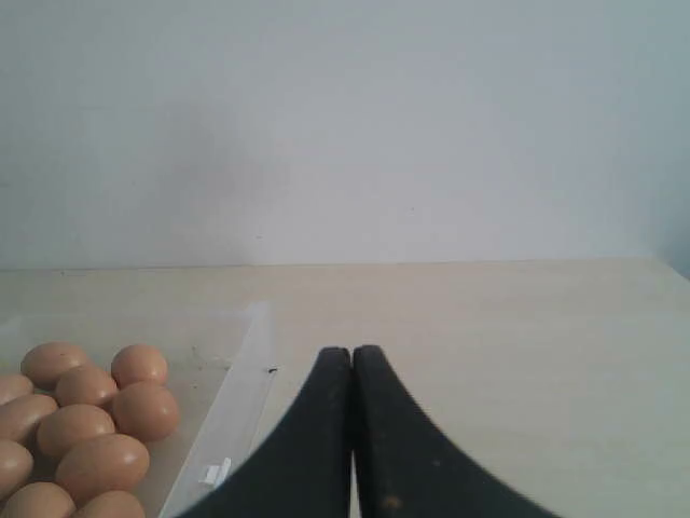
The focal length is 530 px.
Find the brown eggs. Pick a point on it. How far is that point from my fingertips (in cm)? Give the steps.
Where the fingertips would meet: at (350, 387), depth ≈ 12.0 cm
Brown eggs: at (92, 425), depth ≈ 38.7 cm
Ahead = object depth − fingertip depth = 38.7 − 12.0 = 26.7 cm
Right of the fingertips ≈ -18.3 cm
Down from the fingertips ≈ 10.2 cm
Straight-line distance = √(ahead² + right² + down²) = √(26.7² + (-18.3)² + 10.2²) = 33.9 cm
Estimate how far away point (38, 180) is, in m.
0.696
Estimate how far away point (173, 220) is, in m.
0.715
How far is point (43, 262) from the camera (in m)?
0.739
